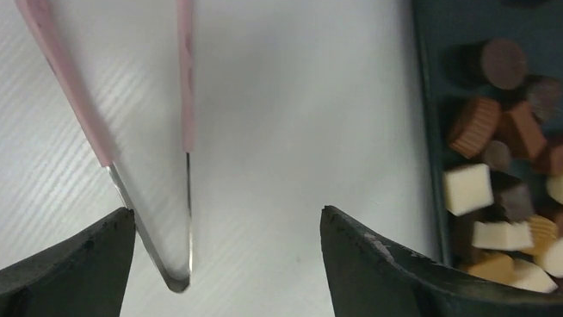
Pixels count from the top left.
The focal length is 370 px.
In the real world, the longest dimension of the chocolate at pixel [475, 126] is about 0.04m.
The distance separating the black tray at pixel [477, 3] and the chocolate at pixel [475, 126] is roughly 0.08m.
